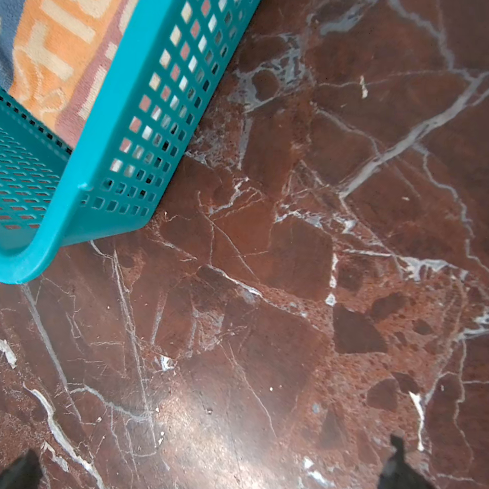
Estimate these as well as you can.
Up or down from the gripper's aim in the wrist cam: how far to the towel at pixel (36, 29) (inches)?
Up: 5.0 in.

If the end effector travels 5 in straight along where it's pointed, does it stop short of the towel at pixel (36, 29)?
Yes.

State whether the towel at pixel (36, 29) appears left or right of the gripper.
Left.

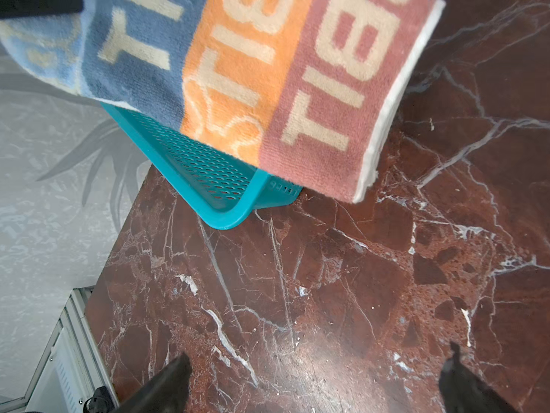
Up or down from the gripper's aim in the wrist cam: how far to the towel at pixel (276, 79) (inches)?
Up: 3.6 in.

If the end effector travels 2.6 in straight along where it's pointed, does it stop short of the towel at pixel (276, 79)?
Yes.

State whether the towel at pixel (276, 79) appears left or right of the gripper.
Left.

